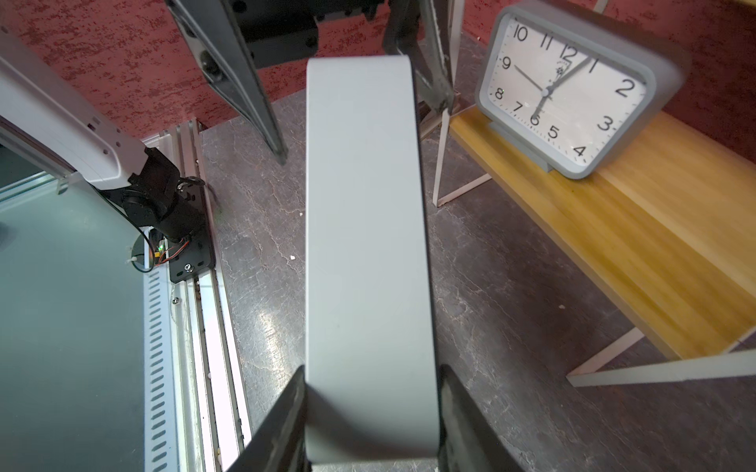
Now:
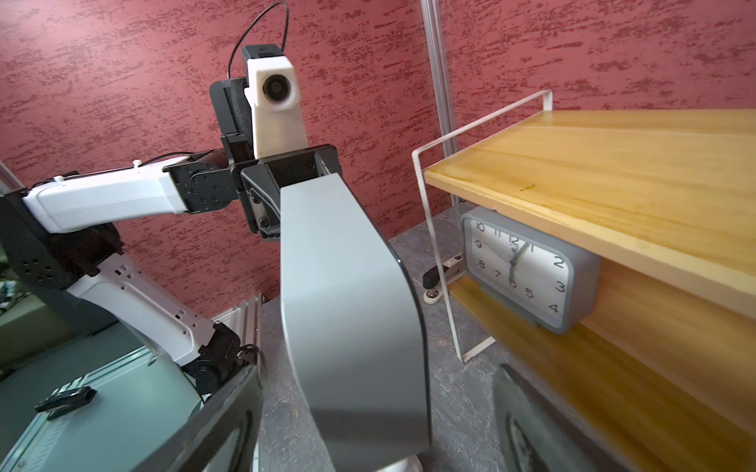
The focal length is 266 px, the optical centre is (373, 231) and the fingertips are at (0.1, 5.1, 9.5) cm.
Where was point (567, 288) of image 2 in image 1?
[623, 123]
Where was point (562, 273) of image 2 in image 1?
[621, 104]
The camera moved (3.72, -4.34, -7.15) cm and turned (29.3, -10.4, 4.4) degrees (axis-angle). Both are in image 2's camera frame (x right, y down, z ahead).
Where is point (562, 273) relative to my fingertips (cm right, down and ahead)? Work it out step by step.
Match in image 1: (621, 104)
Lens distortion: small
Without the rotation = (621, 104) rotated by (-29.3, 10.4, -4.4) degrees = (679, 218)
Disparity in x = 679 - 562 = 117 px
Pixels from centre = 679 - 373 = 306 px
Depth = (focal length × move right - pixels from centre × move ahead) / disparity = (266 × 3.72 - 306 × (-7.15)) / 117 = (989.52 - (-2187.9)) / 117 = 3177.42 / 117 = 27.2 cm
Right of the camera ≈ 19.4 cm
Down from the camera ≈ 4.1 cm
Offset = (right, down, depth) - fingertips = (19.4, 4.1, 27.2) - (0.1, 5.1, 9.5) = (19.3, -1.0, 17.7) cm
Between the fingers? no
